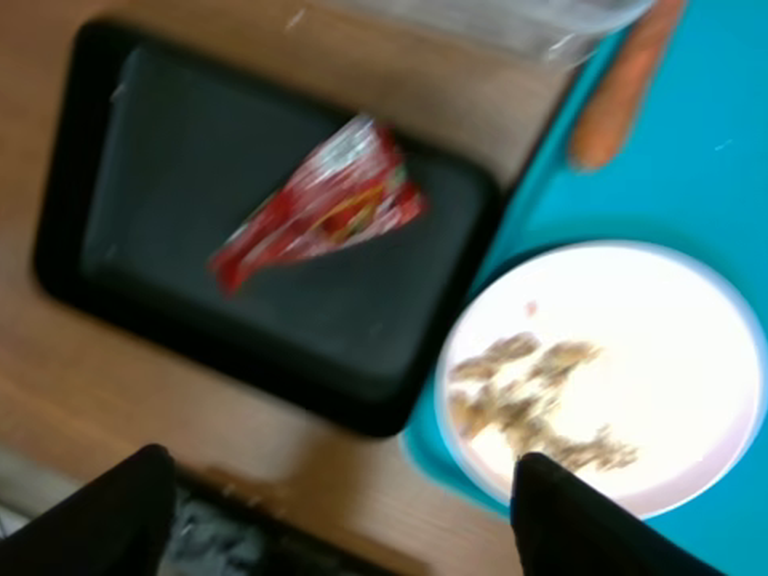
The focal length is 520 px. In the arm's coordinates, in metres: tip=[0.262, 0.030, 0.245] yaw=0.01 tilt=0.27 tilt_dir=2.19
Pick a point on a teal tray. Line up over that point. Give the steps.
Teal tray: pixel (725, 186)
Spot straight below the gripper: (404, 252)
Offset right in the picture ~ 0.180 m
Offset up in the picture ~ 0.046 m
Picture right, in the arm's axes = (cos(yaw), sin(yaw)) = (cos(0.01), sin(0.01)) = (1.000, 0.010)
Picture up, in the arm's axes = (-sin(yaw), cos(yaw)) = (-0.010, 1.000)
Move = offset right * picture right + offset up * picture up = 0.180 * (1.000, 0.010) + 0.046 * (-0.010, 1.000) = (0.180, 0.048) m
Target = tip + move = (0.262, 0.030) + (0.180, 0.048) = (0.442, 0.078) m
Distance to move = sqrt(0.180**2 + 0.048**2) = 0.186 m
Lined up before moving (within 0.02 m)? 0.186 >= 0.02, so no
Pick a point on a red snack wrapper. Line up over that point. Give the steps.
Red snack wrapper: pixel (349, 199)
Spot straight below the gripper: (404, 252)
Offset right in the picture ~ -0.033 m
Offset up in the picture ~ 0.034 m
Picture right, in the arm's axes = (cos(yaw), sin(yaw)) = (cos(0.01), sin(0.01)) = (1.000, 0.010)
Picture up, in the arm's axes = (-sin(yaw), cos(yaw)) = (-0.010, 1.000)
Move = offset right * picture right + offset up * picture up = -0.033 * (1.000, 0.010) + 0.034 * (-0.010, 1.000) = (-0.033, 0.034) m
Target = tip + move = (0.262, 0.030) + (-0.033, 0.034) = (0.229, 0.064) m
Distance to move = sqrt((-0.033)**2 + 0.034**2) = 0.047 m
Lined up before moving (within 0.02 m)? 0.047 >= 0.02, so no
